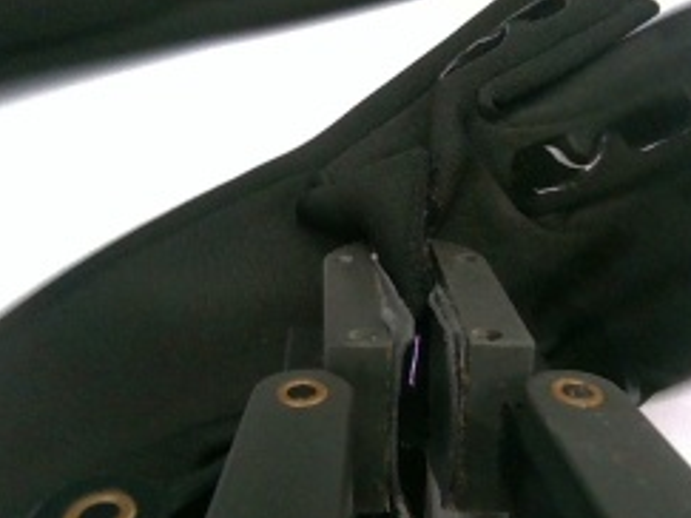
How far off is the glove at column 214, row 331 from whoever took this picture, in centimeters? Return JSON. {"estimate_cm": 12.1}
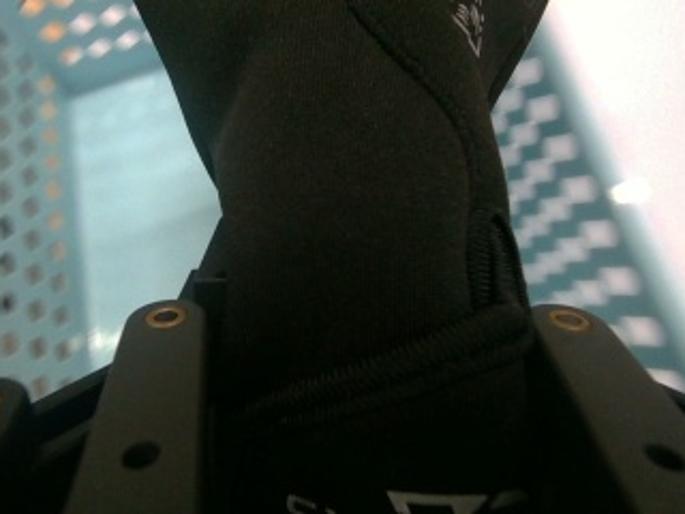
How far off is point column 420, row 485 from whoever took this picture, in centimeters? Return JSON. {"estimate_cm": 6.8}
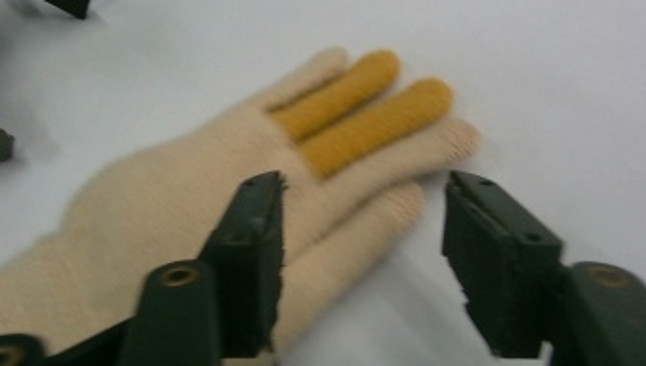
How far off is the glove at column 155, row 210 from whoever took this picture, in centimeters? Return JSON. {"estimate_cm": 14.4}
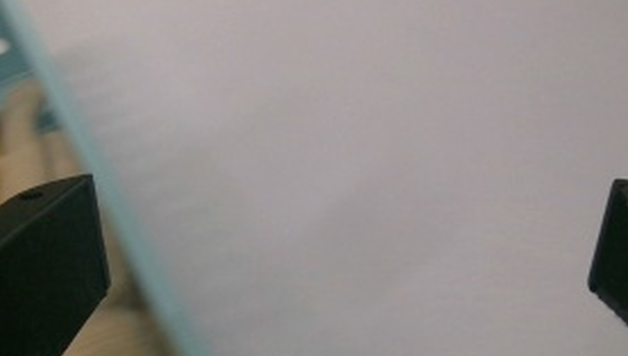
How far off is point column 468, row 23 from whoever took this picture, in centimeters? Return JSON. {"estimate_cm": 30.8}
